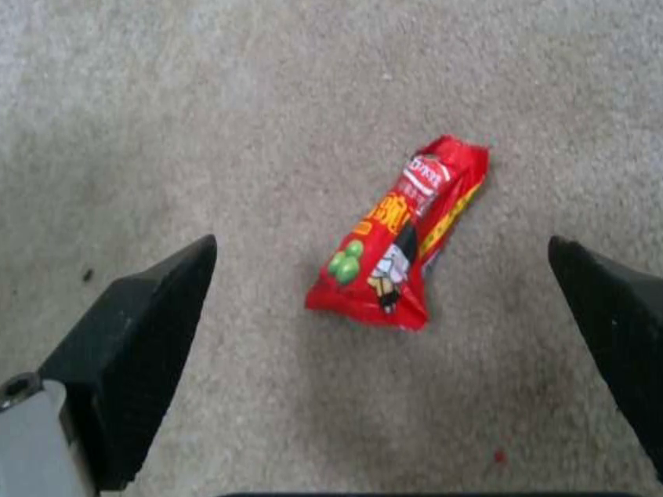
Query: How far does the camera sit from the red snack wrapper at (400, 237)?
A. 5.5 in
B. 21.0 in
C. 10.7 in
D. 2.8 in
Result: A.
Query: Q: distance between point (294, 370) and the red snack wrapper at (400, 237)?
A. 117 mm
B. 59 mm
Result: B.
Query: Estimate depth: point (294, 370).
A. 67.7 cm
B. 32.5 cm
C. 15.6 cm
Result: C.
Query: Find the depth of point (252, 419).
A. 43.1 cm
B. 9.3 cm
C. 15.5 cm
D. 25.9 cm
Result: C.
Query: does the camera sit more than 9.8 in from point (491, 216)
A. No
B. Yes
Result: A.
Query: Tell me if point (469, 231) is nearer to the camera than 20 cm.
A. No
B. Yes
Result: B.
